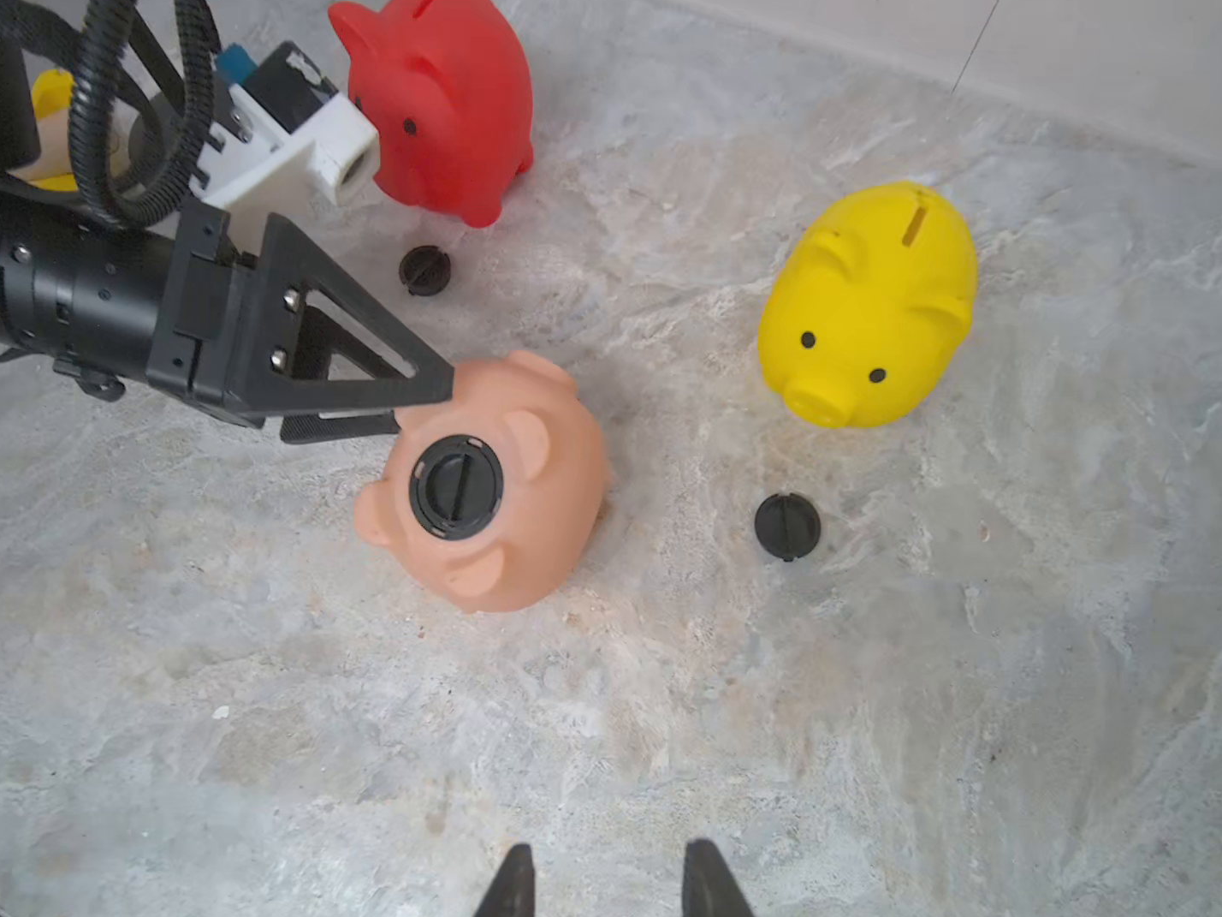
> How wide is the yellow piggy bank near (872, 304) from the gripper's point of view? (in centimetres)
approx. 9.0 cm
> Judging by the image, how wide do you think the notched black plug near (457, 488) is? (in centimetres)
approx. 4.3 cm
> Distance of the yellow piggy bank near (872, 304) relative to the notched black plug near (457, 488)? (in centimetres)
approx. 20.6 cm
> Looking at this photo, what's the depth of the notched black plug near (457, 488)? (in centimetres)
approx. 25.4 cm
